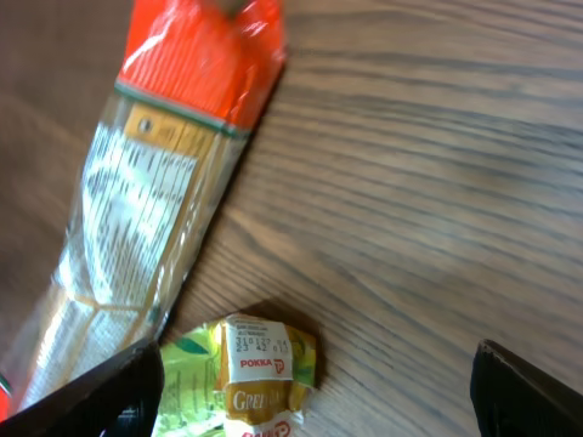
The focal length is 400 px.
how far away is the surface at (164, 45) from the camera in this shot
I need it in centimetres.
about 15.7 centimetres
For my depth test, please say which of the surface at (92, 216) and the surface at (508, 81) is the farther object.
the surface at (92, 216)
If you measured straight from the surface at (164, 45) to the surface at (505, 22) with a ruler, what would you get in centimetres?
about 13.9 centimetres
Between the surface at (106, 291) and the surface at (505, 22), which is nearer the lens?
the surface at (505, 22)
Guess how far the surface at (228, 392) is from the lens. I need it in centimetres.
about 15.6 centimetres
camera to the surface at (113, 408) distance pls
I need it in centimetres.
about 7.5 centimetres
